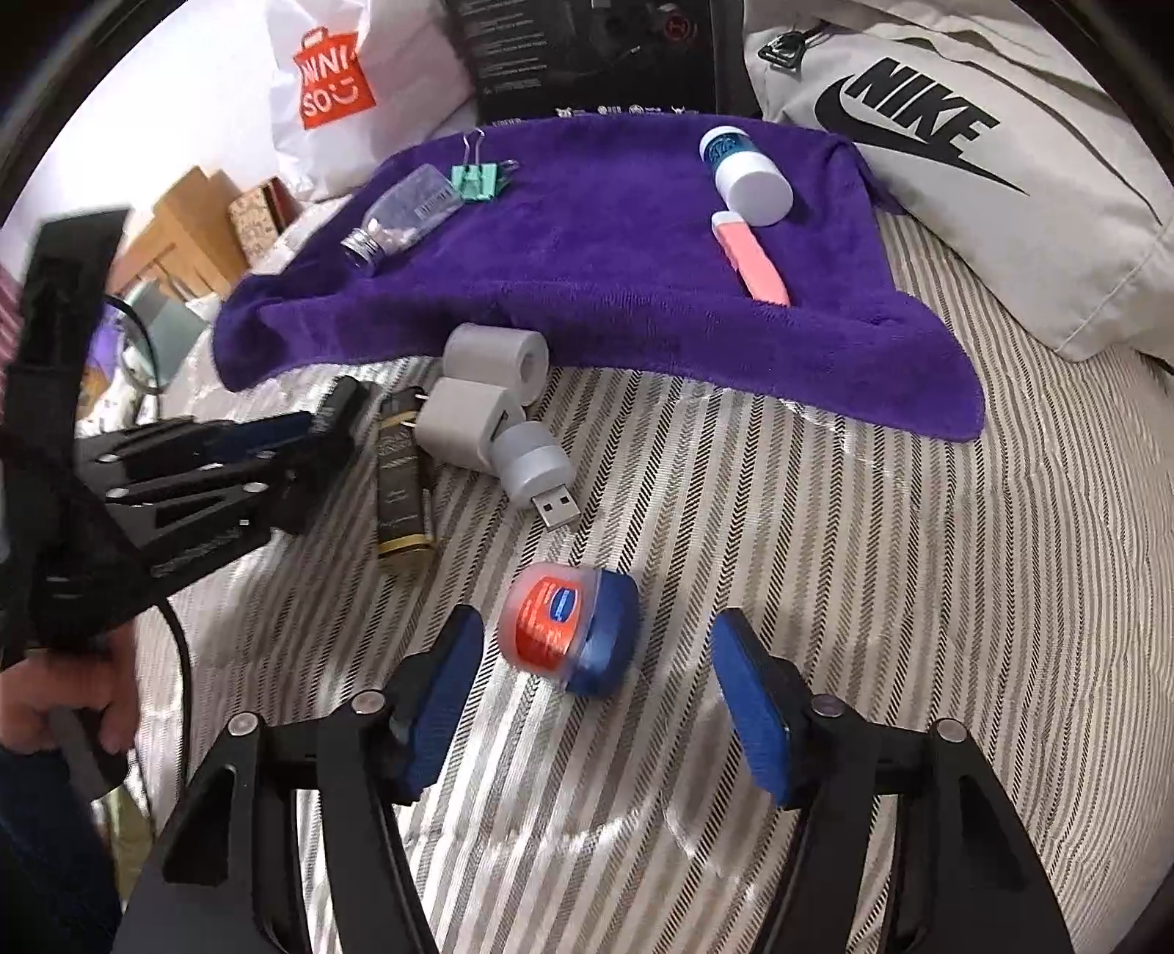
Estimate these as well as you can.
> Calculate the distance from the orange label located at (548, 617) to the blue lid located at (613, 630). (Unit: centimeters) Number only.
1.8
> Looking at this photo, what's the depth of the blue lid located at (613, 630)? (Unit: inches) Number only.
4.5
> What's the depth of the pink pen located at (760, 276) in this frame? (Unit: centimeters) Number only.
16.5
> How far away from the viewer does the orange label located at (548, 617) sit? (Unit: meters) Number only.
0.119
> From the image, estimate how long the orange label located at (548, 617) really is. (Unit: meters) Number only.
0.025
